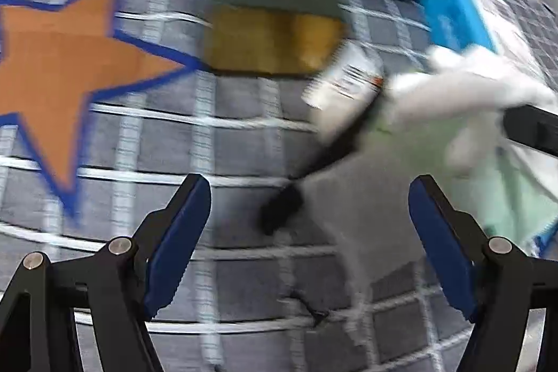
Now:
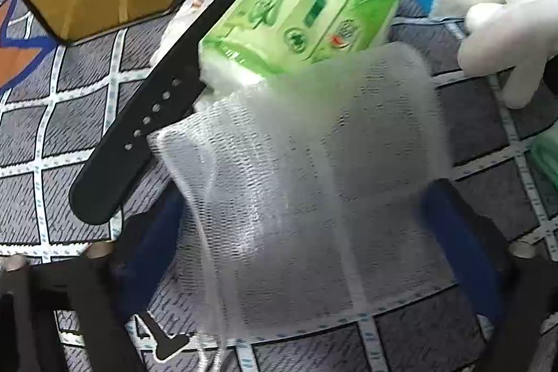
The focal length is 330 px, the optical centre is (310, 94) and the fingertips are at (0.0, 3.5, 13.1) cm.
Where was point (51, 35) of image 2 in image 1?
[194, 57]
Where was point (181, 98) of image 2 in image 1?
[341, 155]
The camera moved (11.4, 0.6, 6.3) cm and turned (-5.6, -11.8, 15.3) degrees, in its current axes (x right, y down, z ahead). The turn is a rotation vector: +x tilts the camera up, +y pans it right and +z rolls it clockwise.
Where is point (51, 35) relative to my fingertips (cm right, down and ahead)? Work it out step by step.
Match in image 1: (194, 57)
Lens distortion: too large to triangulate
Depth ≈ 14.0 cm
Right of the camera ≈ -14.5 cm
Down from the camera ≈ -3.3 cm
From the fingertips = (right, down, depth) − fingertips = (-14.5, -3.3, 14.0) − (0.0, 3.5, 13.1) = (-14.5, -6.8, 0.9) cm
Would the fingertips close on that exact spot? no
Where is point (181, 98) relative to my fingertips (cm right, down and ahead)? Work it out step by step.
Match in image 1: (341, 155)
Lens distortion: small
With the camera's turn undone = (341, 155) rotated by (5.6, 11.8, -15.3) degrees = (422, 105)
Disparity in x = 422 − 181 = 241 px
Pixels from centre = 422 − 310 = 112 px
Depth = (focal length × move right − pixels from centre × move ahead) / disparity = (330 × 11.4 − 112 × 6.3) / 241 = (3762 − 705.6) / 241 = 3056.4 / 241 = 12.7 cm
Right of the camera ≈ -5.2 cm
Down from the camera ≈ 0.2 cm
From the fingertips = (right, down, depth) − fingertips = (-5.2, 0.2, 12.7) − (0.0, 3.5, 13.1) = (-5.2, -3.3, -0.4) cm
Would the fingertips close on that exact spot? no
